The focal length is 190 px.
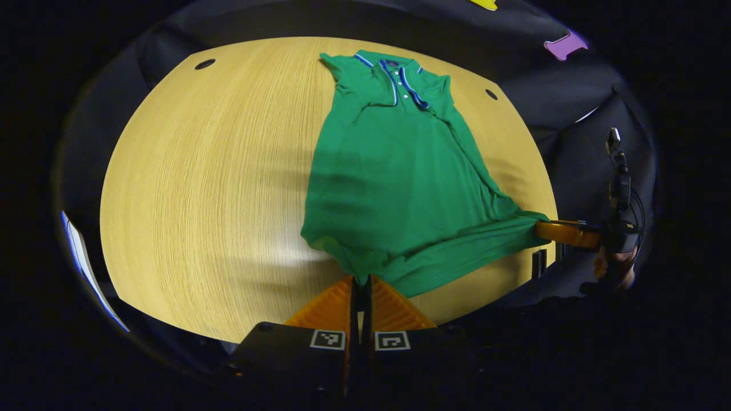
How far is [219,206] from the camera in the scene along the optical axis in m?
0.175

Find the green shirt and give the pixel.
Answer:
(400, 182)

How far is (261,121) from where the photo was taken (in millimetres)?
201

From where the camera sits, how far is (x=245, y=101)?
199 millimetres

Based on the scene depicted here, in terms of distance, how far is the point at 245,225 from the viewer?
179 millimetres

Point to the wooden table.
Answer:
(200, 188)
